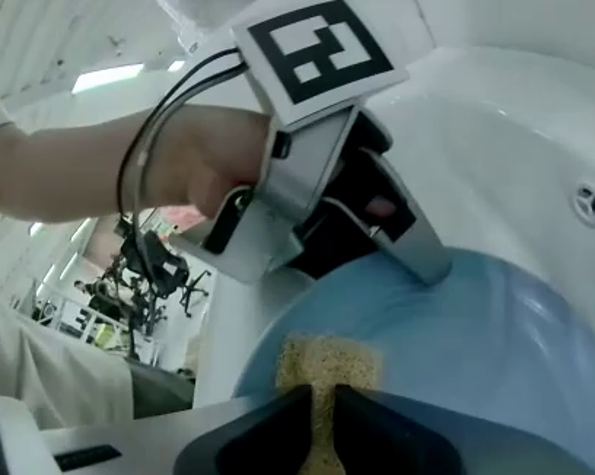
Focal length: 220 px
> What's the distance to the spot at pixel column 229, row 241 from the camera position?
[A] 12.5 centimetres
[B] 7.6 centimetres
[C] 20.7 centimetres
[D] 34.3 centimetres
A
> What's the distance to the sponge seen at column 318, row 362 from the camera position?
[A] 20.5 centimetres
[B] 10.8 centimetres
B
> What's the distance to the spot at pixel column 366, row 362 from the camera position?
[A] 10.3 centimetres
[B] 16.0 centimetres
A
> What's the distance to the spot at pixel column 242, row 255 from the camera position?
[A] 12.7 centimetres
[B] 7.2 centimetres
A
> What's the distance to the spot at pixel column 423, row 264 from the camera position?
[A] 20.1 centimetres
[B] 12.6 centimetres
B
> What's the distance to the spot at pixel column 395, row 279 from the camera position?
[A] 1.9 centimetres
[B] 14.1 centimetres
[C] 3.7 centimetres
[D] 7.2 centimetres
B
